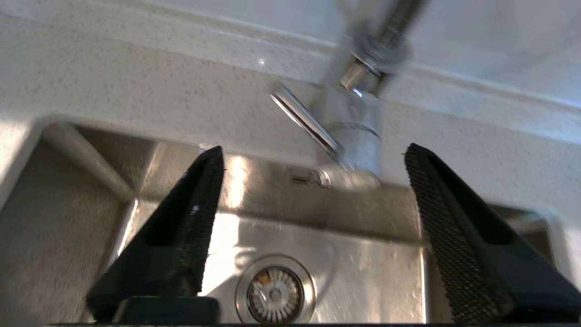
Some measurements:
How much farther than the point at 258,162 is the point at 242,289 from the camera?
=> About 0.128 m
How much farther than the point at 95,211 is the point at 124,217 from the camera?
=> About 0.071 m
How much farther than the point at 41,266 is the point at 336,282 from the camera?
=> About 0.192 m
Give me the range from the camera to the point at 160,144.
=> About 0.310 m
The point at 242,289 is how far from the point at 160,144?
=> About 0.260 m
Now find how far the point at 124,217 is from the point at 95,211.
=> About 0.074 m
